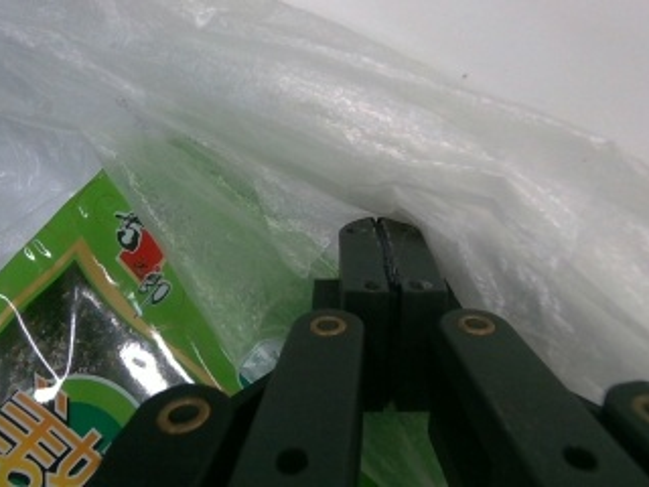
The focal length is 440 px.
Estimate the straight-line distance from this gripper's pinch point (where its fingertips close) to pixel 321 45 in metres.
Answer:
0.066

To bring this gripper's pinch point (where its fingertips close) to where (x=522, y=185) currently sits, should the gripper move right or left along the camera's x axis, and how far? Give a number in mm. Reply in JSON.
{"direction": "right", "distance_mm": 28}

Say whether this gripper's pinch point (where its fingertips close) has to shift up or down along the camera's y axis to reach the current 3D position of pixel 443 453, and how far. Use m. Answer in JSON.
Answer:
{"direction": "down", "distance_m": 0.029}

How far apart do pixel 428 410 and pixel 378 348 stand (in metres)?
0.014

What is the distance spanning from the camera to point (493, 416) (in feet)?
0.173

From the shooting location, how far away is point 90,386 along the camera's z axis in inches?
4.24

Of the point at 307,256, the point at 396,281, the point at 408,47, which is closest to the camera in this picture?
the point at 396,281

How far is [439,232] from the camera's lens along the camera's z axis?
0.099m

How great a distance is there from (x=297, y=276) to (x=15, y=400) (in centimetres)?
7.6

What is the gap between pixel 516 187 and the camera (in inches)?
3.73

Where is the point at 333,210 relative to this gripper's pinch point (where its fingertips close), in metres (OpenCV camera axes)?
(-0.013, -0.015, 0.000)

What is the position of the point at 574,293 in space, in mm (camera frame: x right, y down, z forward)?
(52, 10, 88)

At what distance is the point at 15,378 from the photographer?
11.2 cm

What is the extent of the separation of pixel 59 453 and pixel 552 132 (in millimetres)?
141

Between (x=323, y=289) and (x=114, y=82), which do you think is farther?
(x=114, y=82)

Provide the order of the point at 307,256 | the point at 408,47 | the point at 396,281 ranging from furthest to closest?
the point at 408,47 > the point at 307,256 > the point at 396,281

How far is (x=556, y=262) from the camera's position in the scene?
90 mm

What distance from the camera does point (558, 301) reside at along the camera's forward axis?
8.9 centimetres

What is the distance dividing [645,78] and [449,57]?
52 mm

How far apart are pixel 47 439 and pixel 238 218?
6.8cm

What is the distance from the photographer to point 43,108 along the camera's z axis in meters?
0.155

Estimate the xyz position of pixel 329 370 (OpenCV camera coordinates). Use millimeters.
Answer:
(1, 18, 61)

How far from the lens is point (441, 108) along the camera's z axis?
106 mm

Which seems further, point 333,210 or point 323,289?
point 333,210

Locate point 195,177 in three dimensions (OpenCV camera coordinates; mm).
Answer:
(-33, -17, 117)

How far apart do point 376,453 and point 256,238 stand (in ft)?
0.174

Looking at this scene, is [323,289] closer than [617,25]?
Yes
